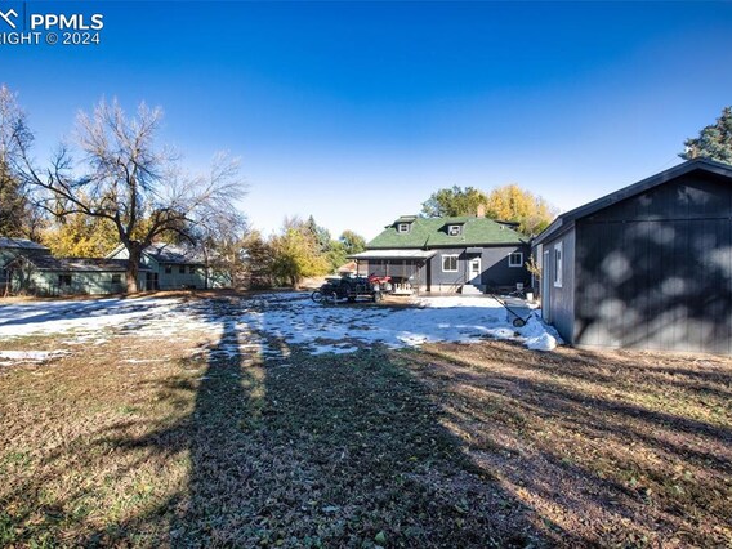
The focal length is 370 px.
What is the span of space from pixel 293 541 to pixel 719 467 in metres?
3.62

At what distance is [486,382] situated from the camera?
569 centimetres

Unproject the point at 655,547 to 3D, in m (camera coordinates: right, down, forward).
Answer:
(1.77, 1.67, 2.34)

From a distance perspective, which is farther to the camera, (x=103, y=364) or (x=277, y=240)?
(x=277, y=240)

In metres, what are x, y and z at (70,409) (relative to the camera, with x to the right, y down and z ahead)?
(-3.74, 1.70, 4.59)

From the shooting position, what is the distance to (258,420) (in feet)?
14.0

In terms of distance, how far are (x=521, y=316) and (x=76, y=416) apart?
420 inches

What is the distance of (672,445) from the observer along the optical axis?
12.0ft

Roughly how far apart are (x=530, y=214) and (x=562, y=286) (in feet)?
148

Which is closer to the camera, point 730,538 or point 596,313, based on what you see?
point 730,538

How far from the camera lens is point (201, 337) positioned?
984 cm

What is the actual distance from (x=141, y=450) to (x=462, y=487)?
9.74 ft

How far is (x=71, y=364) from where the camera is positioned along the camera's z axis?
6907mm

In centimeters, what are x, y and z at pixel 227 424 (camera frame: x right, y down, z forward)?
(-156, 169, 413)

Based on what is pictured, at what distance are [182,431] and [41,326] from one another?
11.1 m

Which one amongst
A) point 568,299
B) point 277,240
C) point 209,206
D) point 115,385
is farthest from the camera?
point 277,240

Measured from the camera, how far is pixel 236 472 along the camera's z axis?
3.14 m

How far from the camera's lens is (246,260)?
104 ft

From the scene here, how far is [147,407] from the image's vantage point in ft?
15.2

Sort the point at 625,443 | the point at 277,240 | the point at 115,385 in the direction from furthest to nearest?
1. the point at 277,240
2. the point at 115,385
3. the point at 625,443

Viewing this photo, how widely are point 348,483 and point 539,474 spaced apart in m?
1.58

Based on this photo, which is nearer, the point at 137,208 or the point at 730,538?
the point at 730,538

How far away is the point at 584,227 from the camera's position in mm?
7770
